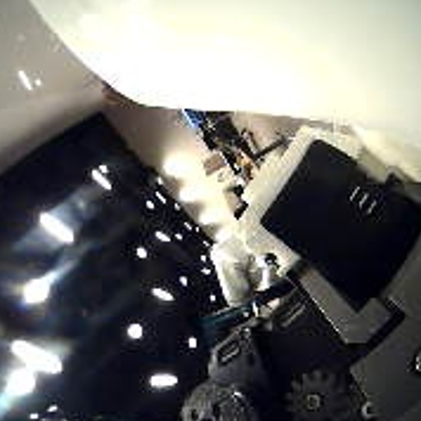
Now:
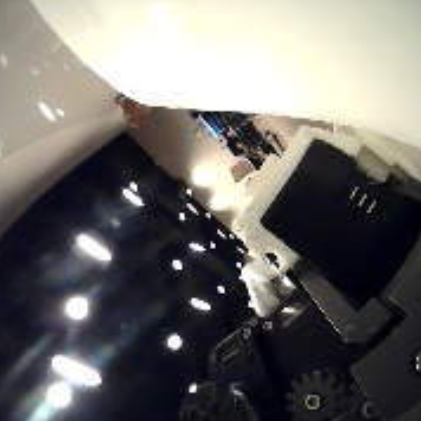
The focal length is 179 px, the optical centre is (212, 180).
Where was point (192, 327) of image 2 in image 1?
[153, 316]
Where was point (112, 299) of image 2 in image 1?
[73, 282]
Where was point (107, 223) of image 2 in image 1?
[72, 203]
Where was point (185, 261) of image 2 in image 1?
[150, 250]
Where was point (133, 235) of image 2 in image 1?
[97, 218]
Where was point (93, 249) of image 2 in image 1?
[55, 228]
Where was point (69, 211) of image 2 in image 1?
[35, 187]
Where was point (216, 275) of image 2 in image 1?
[179, 266]
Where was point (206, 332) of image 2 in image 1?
[168, 322]
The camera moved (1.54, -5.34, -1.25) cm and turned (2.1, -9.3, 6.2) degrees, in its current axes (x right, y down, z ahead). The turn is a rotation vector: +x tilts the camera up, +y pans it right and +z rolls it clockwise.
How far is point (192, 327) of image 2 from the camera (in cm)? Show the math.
Same point in image 1: (153, 316)
Lens distortion: too large to triangulate
Depth by eye: about 325.9 cm
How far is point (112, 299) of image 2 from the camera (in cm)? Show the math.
Same point in image 1: (73, 282)
Lens distortion: too large to triangulate
Depth by eye: about 249.1 cm
